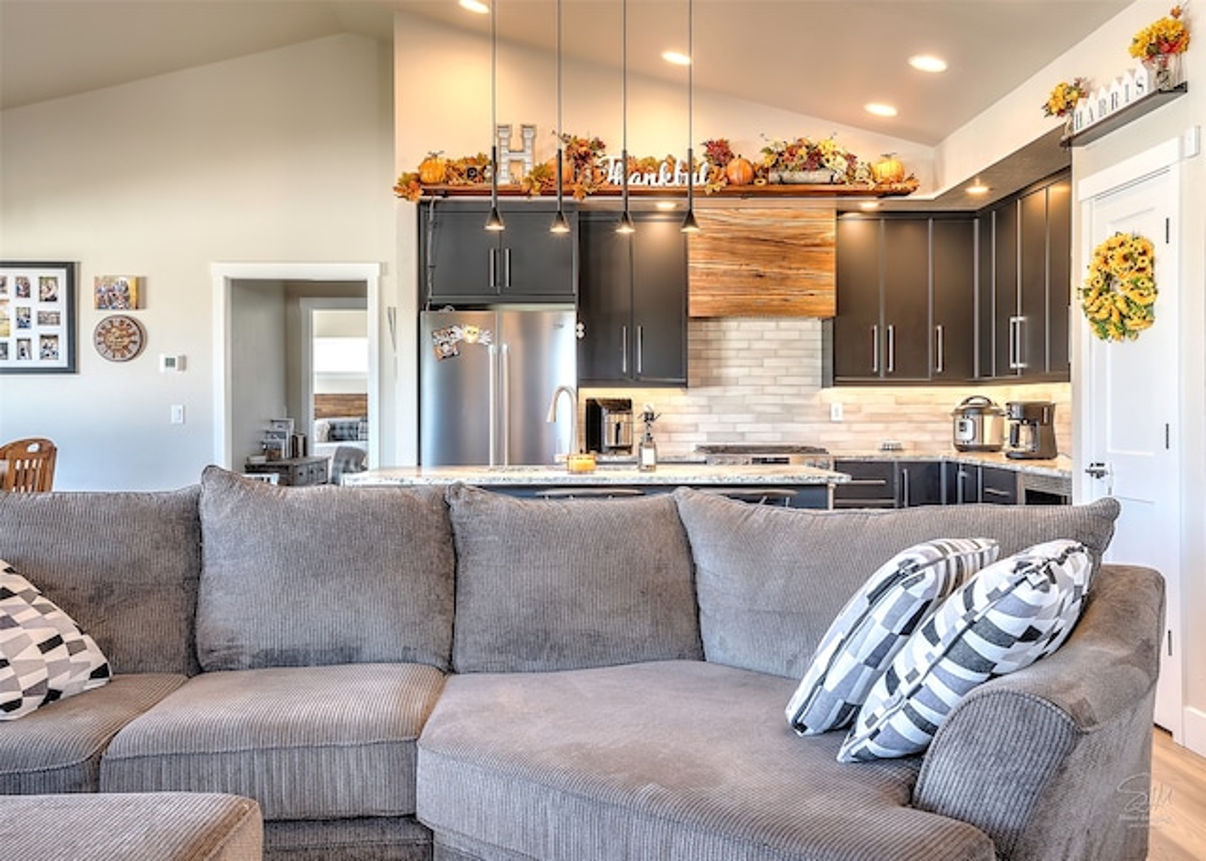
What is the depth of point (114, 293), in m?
5.875
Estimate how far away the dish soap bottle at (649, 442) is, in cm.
392.0
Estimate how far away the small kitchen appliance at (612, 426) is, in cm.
564.5
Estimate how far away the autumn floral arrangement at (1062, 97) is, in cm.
375.5
